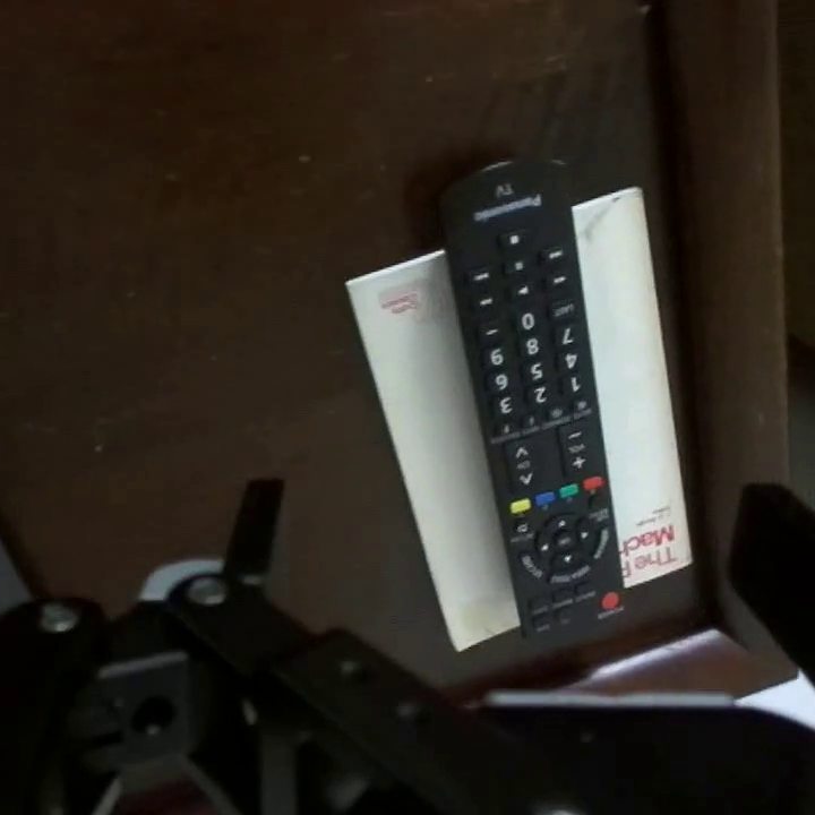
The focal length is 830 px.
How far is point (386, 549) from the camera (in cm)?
38.1
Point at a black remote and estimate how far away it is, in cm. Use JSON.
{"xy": [503, 207], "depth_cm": 30.0}
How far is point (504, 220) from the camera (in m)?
0.302
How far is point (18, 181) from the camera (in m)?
0.298
